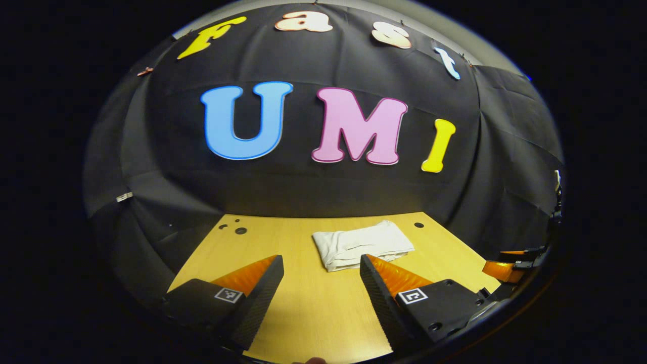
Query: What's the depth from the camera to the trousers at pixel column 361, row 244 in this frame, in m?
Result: 0.536 m
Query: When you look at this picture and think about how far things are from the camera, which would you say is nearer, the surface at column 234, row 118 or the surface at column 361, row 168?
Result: the surface at column 234, row 118
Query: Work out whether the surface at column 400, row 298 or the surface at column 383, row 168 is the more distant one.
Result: the surface at column 383, row 168
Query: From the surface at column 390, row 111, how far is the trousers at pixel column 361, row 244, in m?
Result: 0.563 m
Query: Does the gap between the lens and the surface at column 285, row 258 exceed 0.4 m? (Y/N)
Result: Y
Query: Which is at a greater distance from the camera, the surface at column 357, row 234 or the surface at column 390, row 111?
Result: the surface at column 357, row 234
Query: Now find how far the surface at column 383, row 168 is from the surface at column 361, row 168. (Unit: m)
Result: 0.100 m
